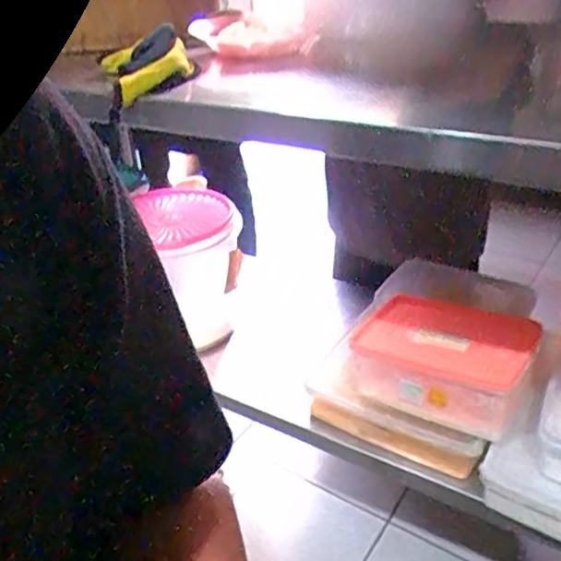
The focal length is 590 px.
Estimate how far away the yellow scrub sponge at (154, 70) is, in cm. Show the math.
Opposite edges: (110, 117), (199, 69)
Physical size ≈ 12.5 cm
Size in the image = sqrt((199 - 110)^2 + (117 - 69)^2) = 101 px
Distance = focal length * physical size / size in the image = 590 * 12.5 / 101 = 73.0 cm
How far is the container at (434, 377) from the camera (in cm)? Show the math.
Opposite edges: (353, 332), (527, 386)
Physical size ≈ 27.3 cm
Size in the image = sqrt((527 - 353)^2 + (386 - 332)^2) = 182 px
Distance = focal length * physical size / size in the image = 590 * 27.3 / 182 = 88.5 cm
